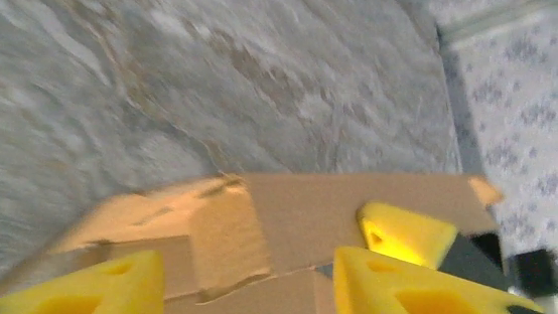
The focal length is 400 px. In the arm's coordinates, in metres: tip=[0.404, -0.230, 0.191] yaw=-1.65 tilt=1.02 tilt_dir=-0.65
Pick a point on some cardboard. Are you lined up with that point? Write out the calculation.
Cardboard: pixel (316, 216)
Where the gripper would land if it went straight down: (38, 266)
Error right in the picture ≈ 0.062 m
Error up in the picture ≈ 0.020 m
Picture right, in the arm's axes = (cos(yaw), sin(yaw)) = (cos(-1.65), sin(-1.65)) = (-0.079, -0.997)
Picture up, in the arm's axes = (-sin(yaw), cos(yaw)) = (0.997, -0.079)
Move = error right · picture right + error up · picture up = 0.062 · (-0.079, -0.997) + 0.020 · (0.997, -0.079) = (0.015, -0.063) m
New position = tip + move = (0.404, -0.230) + (0.015, -0.063) = (0.419, -0.293) m
Distance to move = √(0.015² + (-0.063)²) = 0.065 m
Lined up (within 0.02 m)? 0.065 ≥ 0.02, so no
